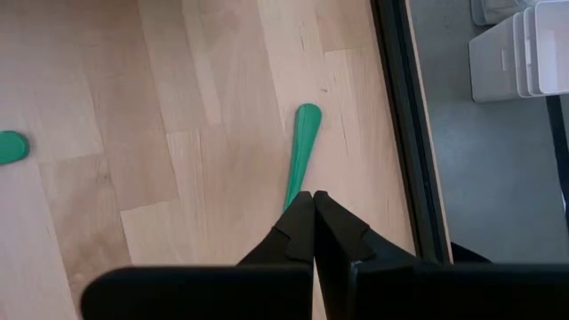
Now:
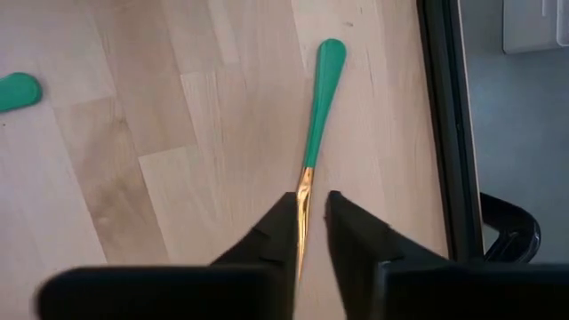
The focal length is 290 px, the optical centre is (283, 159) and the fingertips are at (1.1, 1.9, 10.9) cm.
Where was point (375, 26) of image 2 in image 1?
[347, 92]
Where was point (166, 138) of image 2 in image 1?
[149, 193]
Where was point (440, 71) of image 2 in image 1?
[407, 133]
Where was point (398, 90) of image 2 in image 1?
[370, 148]
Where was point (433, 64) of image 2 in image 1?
[400, 126]
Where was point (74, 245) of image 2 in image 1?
[44, 304]
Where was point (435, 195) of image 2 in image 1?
[407, 242]
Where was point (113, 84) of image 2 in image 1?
[101, 142]
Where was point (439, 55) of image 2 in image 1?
[405, 118]
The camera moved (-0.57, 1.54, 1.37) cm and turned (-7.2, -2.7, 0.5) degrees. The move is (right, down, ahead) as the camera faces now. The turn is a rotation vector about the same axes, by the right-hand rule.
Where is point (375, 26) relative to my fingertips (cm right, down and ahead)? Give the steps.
Match in image 1: (347, 92)
Lens distortion: small
With the camera's turn undone = (347, 92) rotated by (7.2, 2.7, -0.5) degrees = (364, 51)
Shift in y = 51 - 26 = 25 px
Pixels from centre = 51 - 159 = -108 px
Depth = (focal length * move down - pixels from centre * move ahead) / shift = (290 * 1.54 - (-108) * 1.37) / 25 = (446.6 - (-147.96)) / 25 = 594.56 / 25 = 23.8 cm
Right of the camera = (x - centre x) * depth / focal length = (375 - 283) * 23.8 / 290 = 7.6 cm
Down from the camera = (y - centre y) * depth / focal length = (26 - 159) * 23.8 / 290 = -10.9 cm
From the fingertips = (right, down, depth) - fingertips = (7.6, -10.9, 23.8) - (1.1, 1.9, 10.9) = (6.5, -12.8, 12.9) cm
Would closing now pinch that exact spot? no
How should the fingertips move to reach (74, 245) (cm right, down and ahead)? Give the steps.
Match in image 1: (44, 304)
Lens distortion: small
With the camera's turn undone = (44, 304) rotated by (7.2, 2.7, -0.5) degrees = (78, 259)
Shift in y = 259 - 245 = 14 px
Pixels from centre = 259 - 159 = 100 px
Depth = (focal length * move down - pixels from centre * move ahead) / shift = (290 * 1.54 - 100 * 1.37) / 14 = (446.6 - 137) / 14 = 309.6 / 14 = 22.1 cm
Right of the camera ≈ -16.2 cm
Down from the camera ≈ 6.7 cm
From the fingertips = (right, down, depth) - fingertips = (-16.2, 6.7, 22.1) - (1.1, 1.9, 10.9) = (-17.3, 4.8, 11.2) cm
Would closing now pinch that exact spot? no
